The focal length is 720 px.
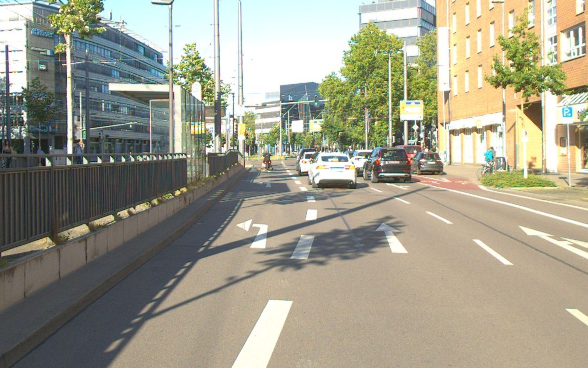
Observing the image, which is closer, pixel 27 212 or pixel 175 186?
pixel 27 212

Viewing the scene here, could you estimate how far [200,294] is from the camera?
7759mm

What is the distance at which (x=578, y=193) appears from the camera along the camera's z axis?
26.5 metres

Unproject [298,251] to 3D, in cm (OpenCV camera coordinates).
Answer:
(7, 100, 1121)

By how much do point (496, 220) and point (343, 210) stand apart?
405 centimetres

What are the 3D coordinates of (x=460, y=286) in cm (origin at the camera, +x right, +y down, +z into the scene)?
(196, 114, 856)

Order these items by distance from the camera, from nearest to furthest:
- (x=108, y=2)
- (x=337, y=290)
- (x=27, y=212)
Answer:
1. (x=27, y=212)
2. (x=337, y=290)
3. (x=108, y=2)

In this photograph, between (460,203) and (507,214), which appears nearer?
(507,214)

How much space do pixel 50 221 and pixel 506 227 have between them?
1039cm

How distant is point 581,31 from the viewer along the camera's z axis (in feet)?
139

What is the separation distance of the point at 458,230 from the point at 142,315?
30.3 ft

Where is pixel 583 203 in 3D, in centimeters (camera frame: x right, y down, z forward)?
(904, 57, 2276)

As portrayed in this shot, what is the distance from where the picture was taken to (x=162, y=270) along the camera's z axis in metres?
9.18

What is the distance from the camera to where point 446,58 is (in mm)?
67920

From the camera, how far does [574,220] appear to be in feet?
56.9

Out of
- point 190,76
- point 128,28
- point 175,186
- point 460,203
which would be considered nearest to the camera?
point 175,186

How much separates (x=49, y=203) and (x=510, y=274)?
18.9 ft

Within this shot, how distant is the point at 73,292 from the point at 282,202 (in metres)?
14.4

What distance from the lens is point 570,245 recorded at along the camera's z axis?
12600 millimetres

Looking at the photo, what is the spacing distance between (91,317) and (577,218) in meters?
14.3

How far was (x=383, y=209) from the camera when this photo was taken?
1971cm

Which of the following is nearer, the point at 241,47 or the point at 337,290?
the point at 337,290

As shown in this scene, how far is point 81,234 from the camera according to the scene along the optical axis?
8922 mm
